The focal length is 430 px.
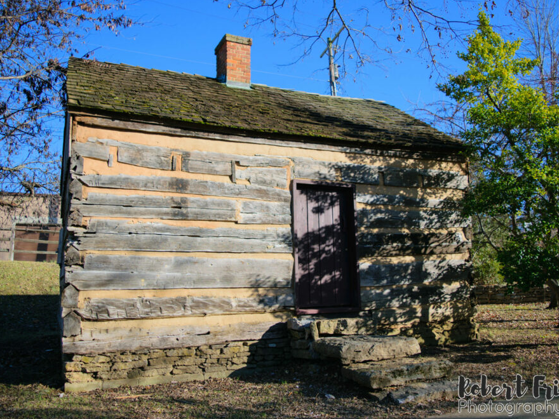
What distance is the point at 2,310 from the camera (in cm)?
1083

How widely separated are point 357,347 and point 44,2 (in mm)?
8132

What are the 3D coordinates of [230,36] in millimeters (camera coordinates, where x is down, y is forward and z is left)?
(-3715, 9167, 1058)

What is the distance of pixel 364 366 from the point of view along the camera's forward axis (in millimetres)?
5040

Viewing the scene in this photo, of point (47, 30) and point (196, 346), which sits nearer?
point (196, 346)

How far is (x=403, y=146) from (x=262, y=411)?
17.2ft

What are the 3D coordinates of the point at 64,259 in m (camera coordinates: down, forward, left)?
(0.64, 5.46, 2.75)

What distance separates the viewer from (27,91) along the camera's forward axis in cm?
1046

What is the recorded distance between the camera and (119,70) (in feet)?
26.1

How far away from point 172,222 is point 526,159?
520cm

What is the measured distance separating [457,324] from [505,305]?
5.94 m

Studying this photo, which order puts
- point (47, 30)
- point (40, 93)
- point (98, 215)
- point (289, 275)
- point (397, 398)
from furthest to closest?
point (40, 93)
point (47, 30)
point (289, 275)
point (98, 215)
point (397, 398)

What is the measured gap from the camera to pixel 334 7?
6.14m

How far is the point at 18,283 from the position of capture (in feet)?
44.9

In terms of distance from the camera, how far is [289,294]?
6.61 meters

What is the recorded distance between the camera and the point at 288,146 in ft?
23.0

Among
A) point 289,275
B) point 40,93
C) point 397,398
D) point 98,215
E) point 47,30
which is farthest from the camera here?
point 40,93

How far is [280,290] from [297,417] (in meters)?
2.47

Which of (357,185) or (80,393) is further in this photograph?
(357,185)

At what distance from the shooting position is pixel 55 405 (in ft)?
15.3

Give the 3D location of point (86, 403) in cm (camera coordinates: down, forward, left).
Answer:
(218, 479, 217)

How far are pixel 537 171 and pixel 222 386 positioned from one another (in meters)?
5.18

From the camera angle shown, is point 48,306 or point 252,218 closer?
point 252,218
